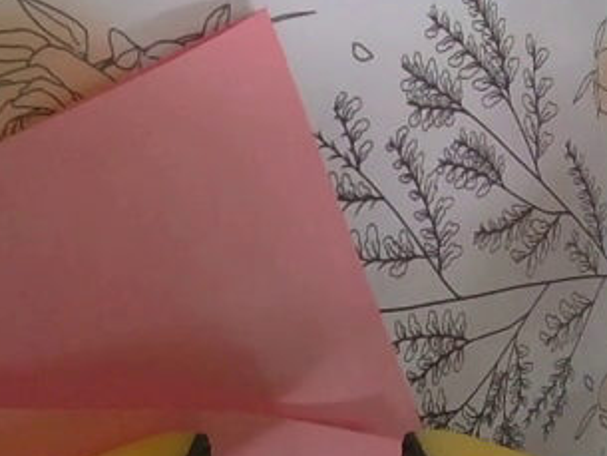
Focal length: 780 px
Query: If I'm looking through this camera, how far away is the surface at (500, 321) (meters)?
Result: Somewhere near 0.144 meters.
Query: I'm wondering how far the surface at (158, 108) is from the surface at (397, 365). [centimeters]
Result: It's about 6.0 centimeters.
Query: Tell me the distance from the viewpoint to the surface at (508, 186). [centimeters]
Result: Around 14.1 centimeters.
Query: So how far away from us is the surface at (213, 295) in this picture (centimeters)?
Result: Around 10.1 centimeters.
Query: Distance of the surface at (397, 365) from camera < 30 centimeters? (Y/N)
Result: Y
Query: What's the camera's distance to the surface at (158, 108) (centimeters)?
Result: Looks like 9.3 centimeters.
